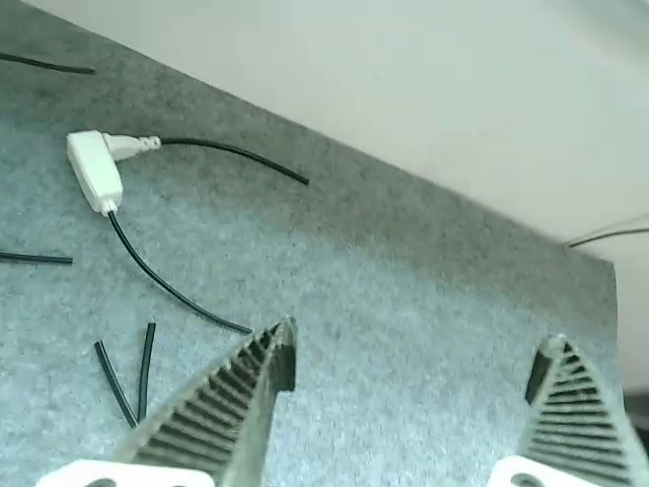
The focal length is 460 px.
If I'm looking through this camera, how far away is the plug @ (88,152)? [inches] about 12.0 inches
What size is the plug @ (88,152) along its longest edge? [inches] about 2.2 inches
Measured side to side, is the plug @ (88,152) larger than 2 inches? no
